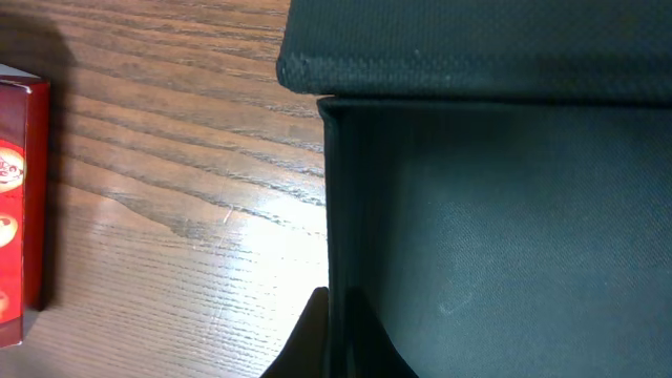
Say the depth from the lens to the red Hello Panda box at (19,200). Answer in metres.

0.157 m, roughly.

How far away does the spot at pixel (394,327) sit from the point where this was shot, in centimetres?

About 15.4 cm.

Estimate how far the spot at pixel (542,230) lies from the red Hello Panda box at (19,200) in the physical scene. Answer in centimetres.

I get 23.0 cm.

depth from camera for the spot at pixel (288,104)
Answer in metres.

The spot at pixel (288,104) sits about 0.143 m away.

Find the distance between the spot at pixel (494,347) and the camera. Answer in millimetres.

149 mm or so.

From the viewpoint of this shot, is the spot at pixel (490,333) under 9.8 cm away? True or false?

False

